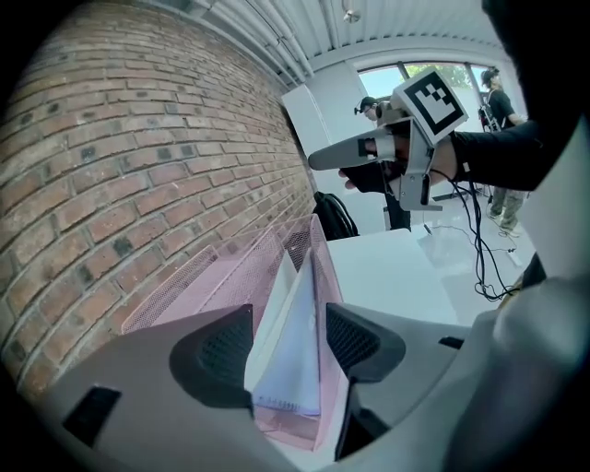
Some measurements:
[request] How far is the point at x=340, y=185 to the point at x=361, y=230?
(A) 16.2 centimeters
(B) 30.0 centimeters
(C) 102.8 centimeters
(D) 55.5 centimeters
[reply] (D)
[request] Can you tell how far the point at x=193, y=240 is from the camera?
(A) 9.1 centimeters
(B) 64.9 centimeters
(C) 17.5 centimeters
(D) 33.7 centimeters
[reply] (D)
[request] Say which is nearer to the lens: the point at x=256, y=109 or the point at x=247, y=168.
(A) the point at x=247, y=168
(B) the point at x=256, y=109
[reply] (A)
